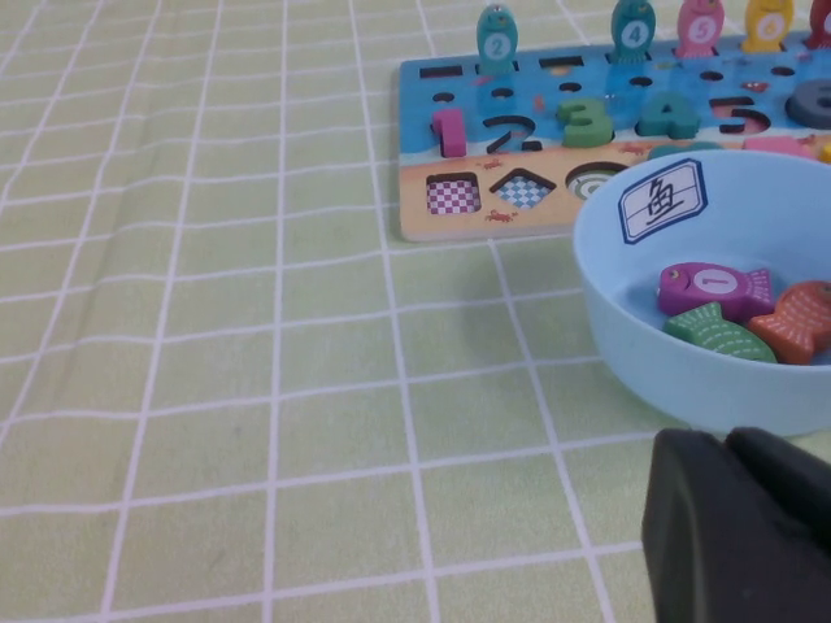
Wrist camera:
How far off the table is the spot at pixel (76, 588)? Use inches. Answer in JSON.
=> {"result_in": 0.0}
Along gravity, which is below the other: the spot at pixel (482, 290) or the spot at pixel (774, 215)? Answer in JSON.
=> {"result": "spot at pixel (482, 290)"}
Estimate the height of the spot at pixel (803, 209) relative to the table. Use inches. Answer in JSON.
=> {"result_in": 1.2}
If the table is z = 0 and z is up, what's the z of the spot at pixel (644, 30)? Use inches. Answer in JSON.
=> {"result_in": 0.9}
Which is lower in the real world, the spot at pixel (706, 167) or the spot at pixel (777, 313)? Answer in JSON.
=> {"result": "spot at pixel (777, 313)"}
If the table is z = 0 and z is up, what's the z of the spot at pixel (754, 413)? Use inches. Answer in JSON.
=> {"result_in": 0.9}
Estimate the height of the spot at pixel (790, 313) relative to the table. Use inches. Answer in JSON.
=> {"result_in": 0.6}
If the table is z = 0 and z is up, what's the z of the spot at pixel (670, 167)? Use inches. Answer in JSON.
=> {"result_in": 1.7}
